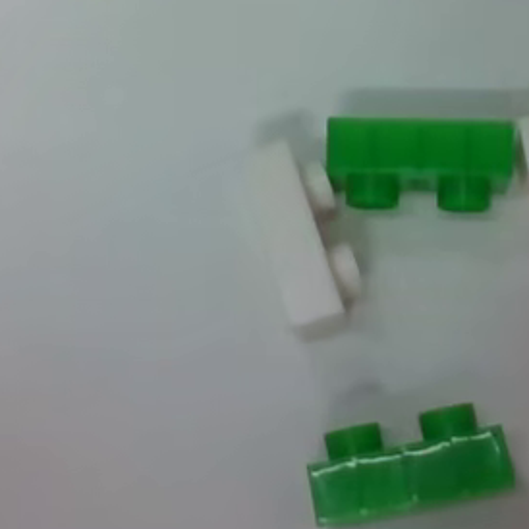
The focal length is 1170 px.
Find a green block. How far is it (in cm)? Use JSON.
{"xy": [460, 460], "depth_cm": 18.3}
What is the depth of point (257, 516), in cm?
19.6
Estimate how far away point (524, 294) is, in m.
0.20
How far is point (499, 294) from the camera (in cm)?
20.3
